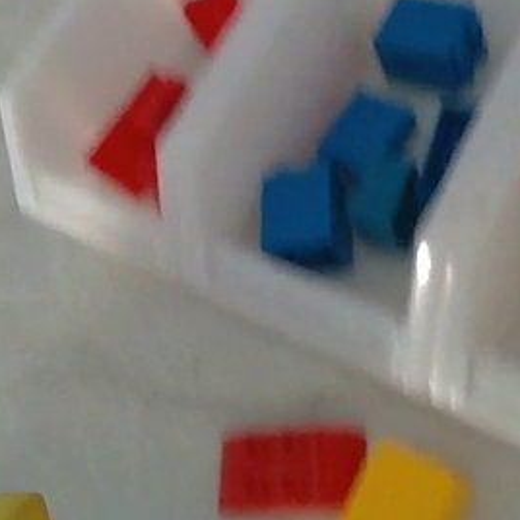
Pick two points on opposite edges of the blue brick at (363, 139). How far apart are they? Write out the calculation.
Physical span ≈ 4.1 cm
Endpoints: (342, 170), (391, 101)
Span in pixels = √((391 - 342)² + (170 - 101)²) = 85 px
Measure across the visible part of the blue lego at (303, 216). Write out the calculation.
Physical span ≈ 3.7 cm
Endpoints: (260, 216), (346, 216)
Span in pixels = 346 - 260 = 86 px
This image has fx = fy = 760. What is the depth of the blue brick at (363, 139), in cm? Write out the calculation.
Depth = focal length × physical span / span in pixels = 760 × 4.1 / 85 = 36.7 cm
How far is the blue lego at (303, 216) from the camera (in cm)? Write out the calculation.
Depth = focal length × physical span / span in pixels = 760 × 3.7 / 86 = 32.7 cm
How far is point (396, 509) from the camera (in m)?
0.264
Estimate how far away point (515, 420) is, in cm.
25.8
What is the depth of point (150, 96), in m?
0.389
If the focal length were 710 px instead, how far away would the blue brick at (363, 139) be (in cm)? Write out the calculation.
Depth = focal length × physical span / span in pixels = 710 × 4.1 / 85 = 34.2 cm
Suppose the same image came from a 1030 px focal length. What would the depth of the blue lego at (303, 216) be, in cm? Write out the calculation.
Depth = focal length × physical span / span in pixels = 1030 × 3.7 / 86 = 44.3 cm
